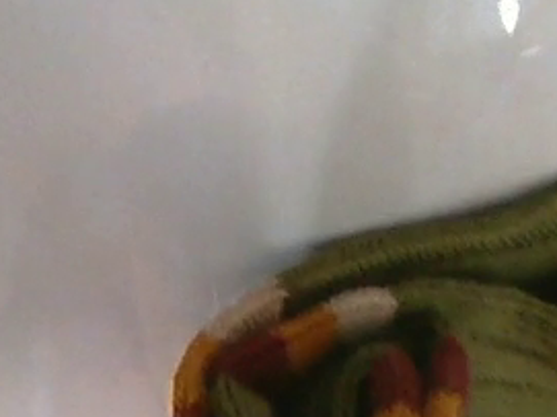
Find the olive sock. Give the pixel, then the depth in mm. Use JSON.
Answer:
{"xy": [440, 403], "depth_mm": 97}

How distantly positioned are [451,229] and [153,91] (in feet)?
0.151

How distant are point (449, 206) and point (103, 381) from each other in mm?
53

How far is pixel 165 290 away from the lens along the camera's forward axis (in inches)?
4.05

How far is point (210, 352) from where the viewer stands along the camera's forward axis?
9.9cm

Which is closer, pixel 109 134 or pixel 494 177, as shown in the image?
pixel 109 134

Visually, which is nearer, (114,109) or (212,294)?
(114,109)

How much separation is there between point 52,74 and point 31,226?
0.020 meters

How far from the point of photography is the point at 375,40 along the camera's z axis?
0.085 m

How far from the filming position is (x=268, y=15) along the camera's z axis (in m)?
0.079

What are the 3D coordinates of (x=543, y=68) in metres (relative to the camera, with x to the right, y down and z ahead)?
(0.030, -0.016, 0.095)

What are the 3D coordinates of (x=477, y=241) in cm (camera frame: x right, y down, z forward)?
(2.6, 0.4, 10.7)

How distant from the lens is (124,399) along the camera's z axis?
0.117m

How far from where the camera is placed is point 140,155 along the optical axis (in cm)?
8.7

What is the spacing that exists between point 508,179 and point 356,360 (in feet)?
0.102

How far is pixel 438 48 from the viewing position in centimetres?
8.8

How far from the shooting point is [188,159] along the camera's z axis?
89 millimetres
